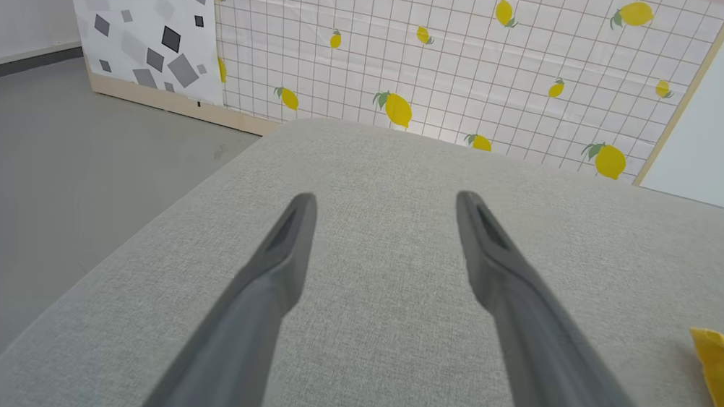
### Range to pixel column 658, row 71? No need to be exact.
The distance from the camera to pixel column 658, row 71 is 768 mm.

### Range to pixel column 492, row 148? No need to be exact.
In camera coordinates, pixel column 492, row 148 has a depth of 973 mm.

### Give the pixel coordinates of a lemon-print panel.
column 431, row 40

